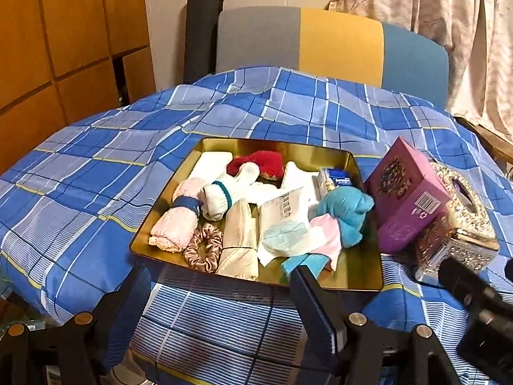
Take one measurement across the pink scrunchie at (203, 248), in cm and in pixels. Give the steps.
Real size ≈ 4.4 cm
Opposite edges: (189, 241), (221, 254)
Apparent size = √((221 − 189)² + (254 − 241)²) = 35 px
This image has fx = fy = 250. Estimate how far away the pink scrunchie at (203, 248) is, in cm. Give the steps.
Depth = focal length × real size ÷ apparent size = 250 × 4.4 ÷ 35 = 31.4 cm
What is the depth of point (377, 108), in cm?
73.4
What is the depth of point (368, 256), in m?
0.25
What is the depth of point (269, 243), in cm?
28.6
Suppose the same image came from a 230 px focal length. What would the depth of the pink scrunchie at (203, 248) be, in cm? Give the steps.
Depth = focal length × real size ÷ apparent size = 230 × 4.4 ÷ 35 = 28.9 cm
